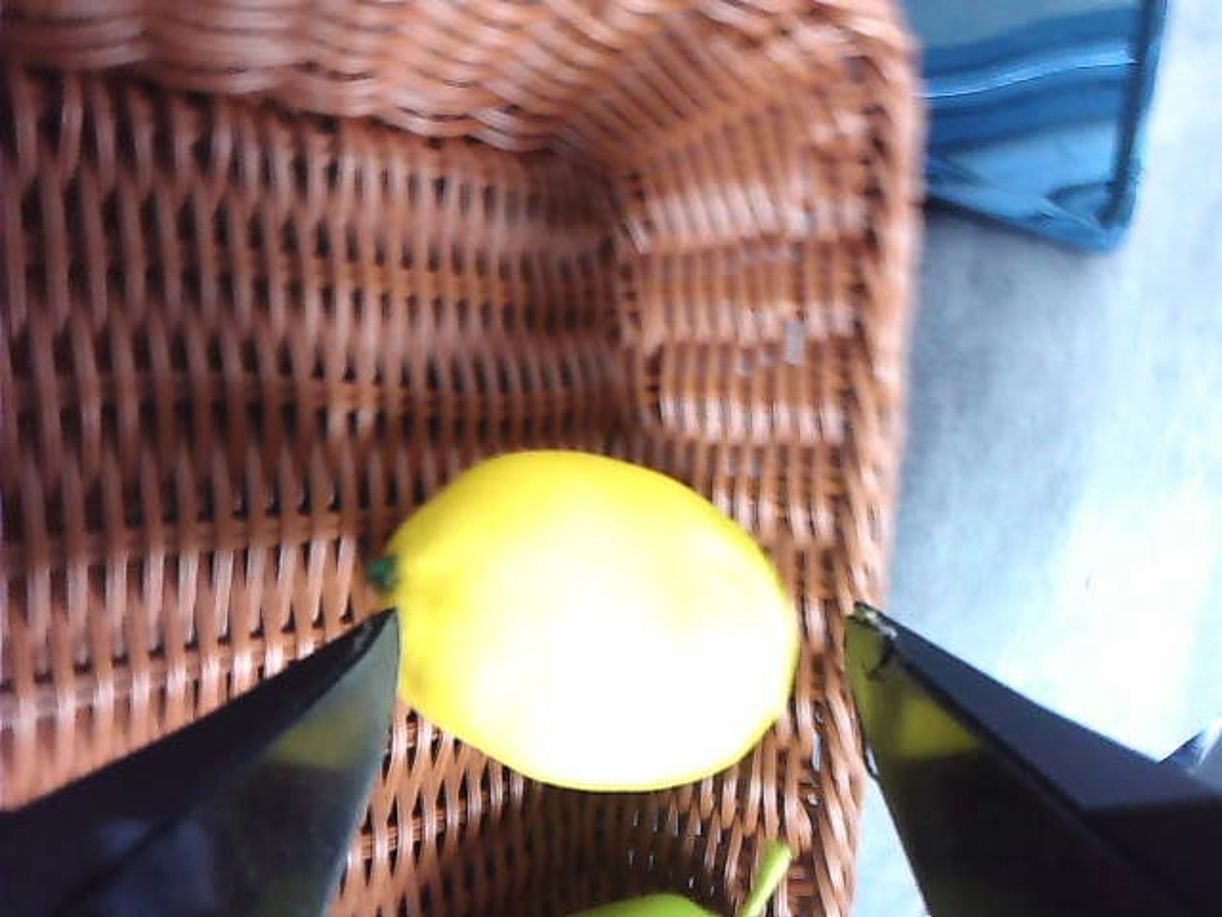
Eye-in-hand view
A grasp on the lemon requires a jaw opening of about 0.073 m.
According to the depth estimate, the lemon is 0.134 m from the camera.
